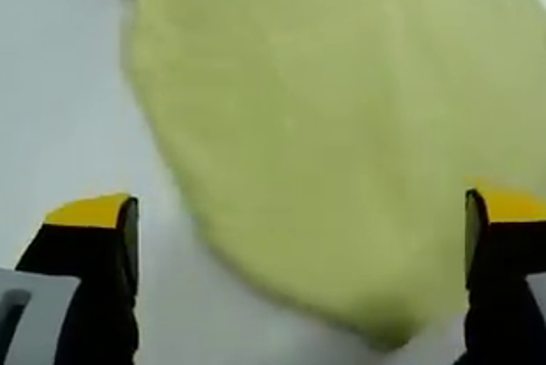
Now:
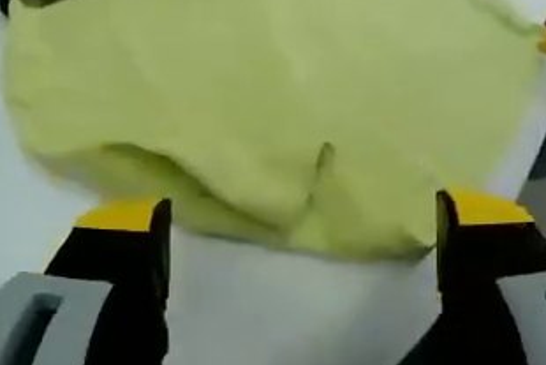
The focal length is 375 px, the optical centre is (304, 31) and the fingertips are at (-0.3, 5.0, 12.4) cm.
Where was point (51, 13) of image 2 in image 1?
out of view
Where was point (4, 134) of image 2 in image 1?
[124, 110]
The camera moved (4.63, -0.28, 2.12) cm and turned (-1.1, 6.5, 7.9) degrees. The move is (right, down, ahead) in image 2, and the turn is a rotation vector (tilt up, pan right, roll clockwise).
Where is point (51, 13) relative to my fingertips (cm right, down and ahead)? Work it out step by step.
Match in image 1: out of view, so can't triangulate
Estimated depth ≈ 18.5 cm
Right of the camera ≈ -15.0 cm
Down from the camera ≈ -1.1 cm
From the fingertips = (right, down, depth) − fingertips = (-15.0, -1.1, 18.5) − (-0.3, 5.0, 12.4) = (-14.7, -6.1, 6.1) cm
Between the fingers? no
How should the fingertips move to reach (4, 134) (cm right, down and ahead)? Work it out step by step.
Match in image 1: (124, 110)
Lens distortion: too large to triangulate
Estimated depth ≈ 13.6 cm
Right of the camera ≈ -14.9 cm
Down from the camera ≈ 5.1 cm
From the fingertips = (right, down, depth) − fingertips = (-14.9, 5.1, 13.6) − (-0.3, 5.0, 12.4) = (-14.6, 0.1, 1.2) cm
Between the fingers? no
